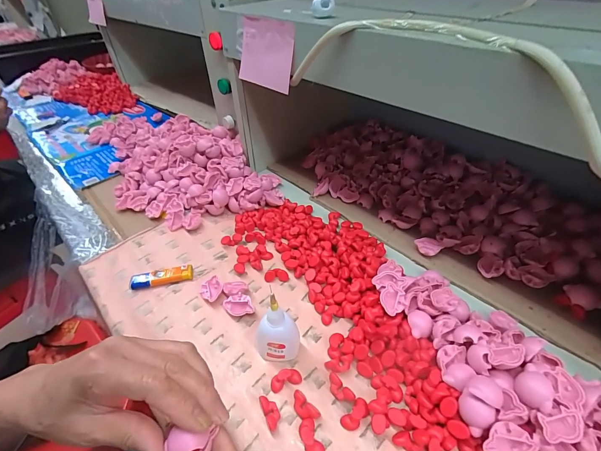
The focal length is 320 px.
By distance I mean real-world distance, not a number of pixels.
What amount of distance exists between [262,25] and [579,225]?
0.509 metres

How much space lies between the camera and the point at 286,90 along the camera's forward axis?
399 mm

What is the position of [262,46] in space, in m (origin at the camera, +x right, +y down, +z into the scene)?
(-0.050, -0.235, 0.419)

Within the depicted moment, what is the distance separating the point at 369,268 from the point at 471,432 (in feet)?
0.615

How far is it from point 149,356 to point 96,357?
0.033m

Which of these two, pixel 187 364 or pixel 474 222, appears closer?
pixel 187 364

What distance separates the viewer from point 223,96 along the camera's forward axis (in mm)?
649

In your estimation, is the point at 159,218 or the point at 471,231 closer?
the point at 471,231

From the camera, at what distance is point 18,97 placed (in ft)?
3.732

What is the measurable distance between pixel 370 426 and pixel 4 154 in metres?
1.370

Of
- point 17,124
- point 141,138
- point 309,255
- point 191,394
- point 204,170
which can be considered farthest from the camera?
point 17,124

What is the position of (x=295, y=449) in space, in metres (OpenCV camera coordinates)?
(-0.005, 0.200, 0.282)

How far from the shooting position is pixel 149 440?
0.213 metres

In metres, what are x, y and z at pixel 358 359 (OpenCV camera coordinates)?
(0.060, 0.139, 0.329)

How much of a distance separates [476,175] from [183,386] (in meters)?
0.538

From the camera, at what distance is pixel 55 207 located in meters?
0.576

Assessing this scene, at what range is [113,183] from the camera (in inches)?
25.08

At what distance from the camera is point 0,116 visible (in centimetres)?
76.7

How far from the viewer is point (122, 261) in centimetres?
46.7

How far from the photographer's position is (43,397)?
0.216m

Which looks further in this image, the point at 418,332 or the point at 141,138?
the point at 141,138

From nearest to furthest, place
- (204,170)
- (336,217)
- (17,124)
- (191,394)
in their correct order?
1. (191,394)
2. (336,217)
3. (204,170)
4. (17,124)

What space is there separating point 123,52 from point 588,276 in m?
1.285
